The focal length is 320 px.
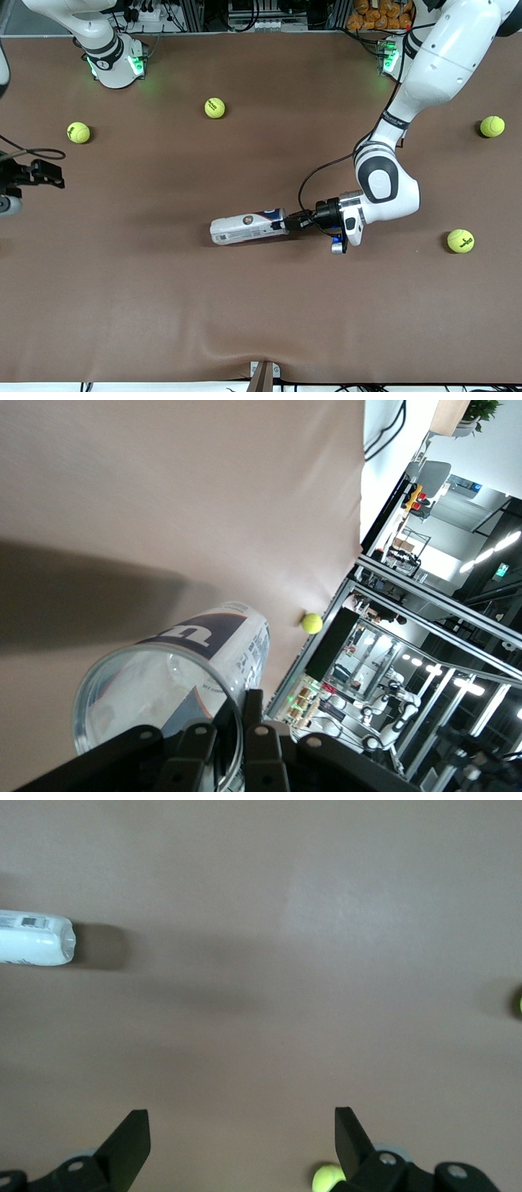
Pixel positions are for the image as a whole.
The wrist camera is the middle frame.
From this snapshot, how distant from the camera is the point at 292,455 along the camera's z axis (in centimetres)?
38.8

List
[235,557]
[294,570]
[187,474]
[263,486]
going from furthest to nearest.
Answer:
[294,570] → [235,557] → [263,486] → [187,474]

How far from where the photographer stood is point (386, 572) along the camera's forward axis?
1.344 meters

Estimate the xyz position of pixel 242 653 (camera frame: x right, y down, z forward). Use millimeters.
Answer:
(-11, 29, 169)

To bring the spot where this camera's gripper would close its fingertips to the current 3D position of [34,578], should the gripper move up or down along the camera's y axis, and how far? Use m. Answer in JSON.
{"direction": "up", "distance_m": 0.075}

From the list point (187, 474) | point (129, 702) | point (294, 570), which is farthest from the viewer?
point (294, 570)

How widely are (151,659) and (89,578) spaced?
0.266 feet

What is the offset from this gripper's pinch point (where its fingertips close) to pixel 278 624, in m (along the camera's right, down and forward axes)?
(0.047, -0.002, 0.617)

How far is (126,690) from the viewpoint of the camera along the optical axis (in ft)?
0.570

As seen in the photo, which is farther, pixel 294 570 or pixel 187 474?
pixel 294 570

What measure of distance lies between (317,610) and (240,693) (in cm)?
109.8

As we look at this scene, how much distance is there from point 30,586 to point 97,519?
0.187 ft

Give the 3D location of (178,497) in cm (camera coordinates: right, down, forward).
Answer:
(-7.0, -8.3, 25.8)

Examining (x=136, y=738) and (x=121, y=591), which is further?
(x=121, y=591)

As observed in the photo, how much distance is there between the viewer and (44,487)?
0.168 meters

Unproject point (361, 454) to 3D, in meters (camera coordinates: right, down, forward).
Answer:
(0.195, -0.291, 0.630)

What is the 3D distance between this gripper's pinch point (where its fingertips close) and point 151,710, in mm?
61

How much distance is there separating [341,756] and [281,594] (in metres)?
0.578

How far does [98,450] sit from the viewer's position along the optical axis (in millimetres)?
182

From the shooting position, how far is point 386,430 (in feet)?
2.256

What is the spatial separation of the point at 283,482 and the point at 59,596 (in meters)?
0.293

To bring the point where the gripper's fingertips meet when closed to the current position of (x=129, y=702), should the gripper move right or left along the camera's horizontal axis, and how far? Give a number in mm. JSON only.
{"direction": "left", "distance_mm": 64}

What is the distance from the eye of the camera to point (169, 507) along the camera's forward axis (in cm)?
25.5

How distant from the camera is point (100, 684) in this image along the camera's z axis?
154 mm

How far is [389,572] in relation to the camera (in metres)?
1.337

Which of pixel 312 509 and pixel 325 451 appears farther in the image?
pixel 312 509

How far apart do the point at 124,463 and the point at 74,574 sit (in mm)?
81
